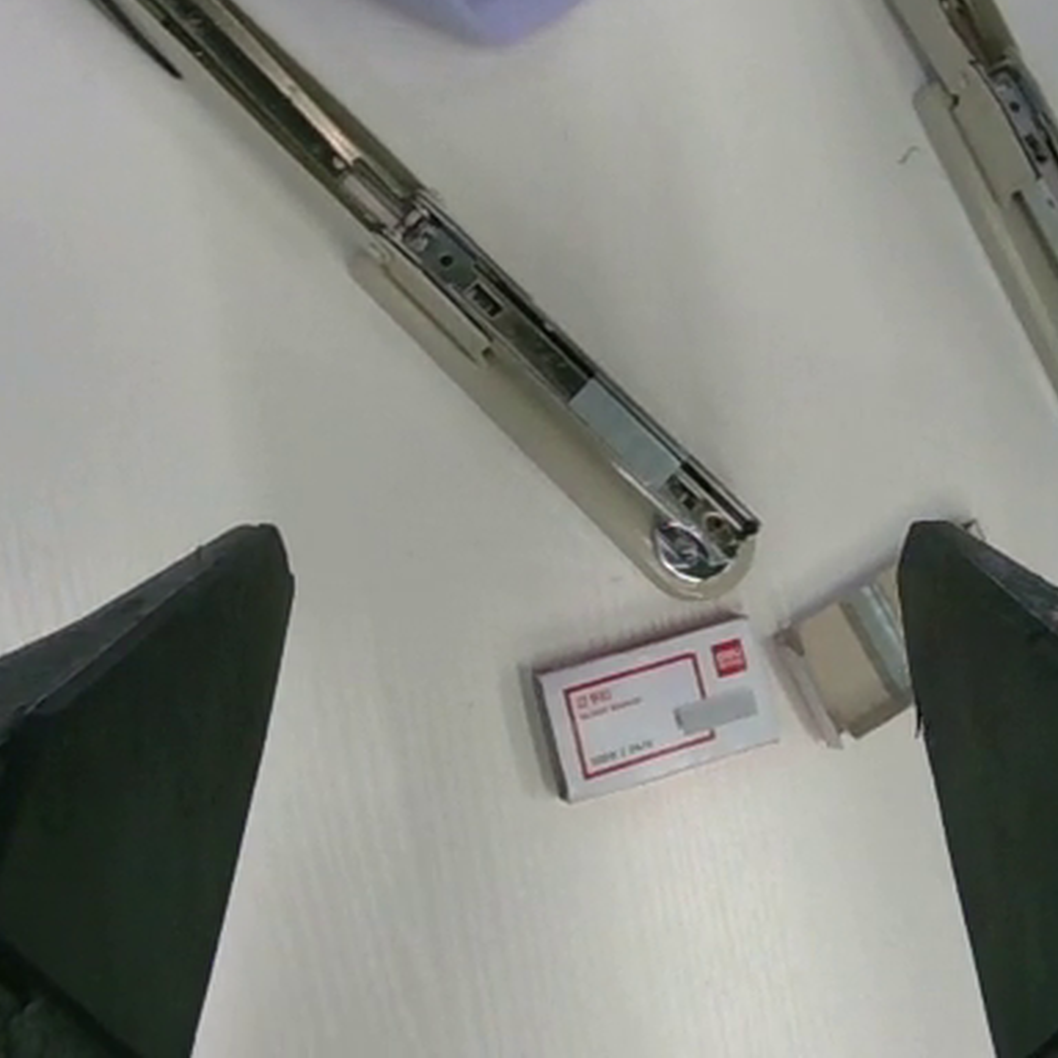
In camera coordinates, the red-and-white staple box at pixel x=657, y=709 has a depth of 35.1 cm.
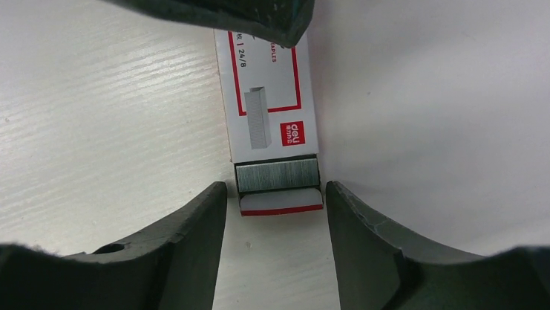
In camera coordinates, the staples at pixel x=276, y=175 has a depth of 14.9 cm.
